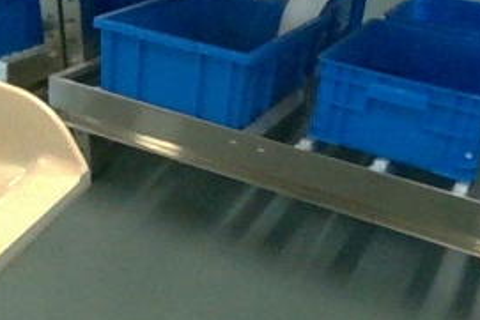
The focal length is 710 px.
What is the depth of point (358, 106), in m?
1.27
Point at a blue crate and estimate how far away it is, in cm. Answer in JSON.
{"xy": [201, 50], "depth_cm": 129.9}
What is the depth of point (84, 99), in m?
1.48
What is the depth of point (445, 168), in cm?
124.3
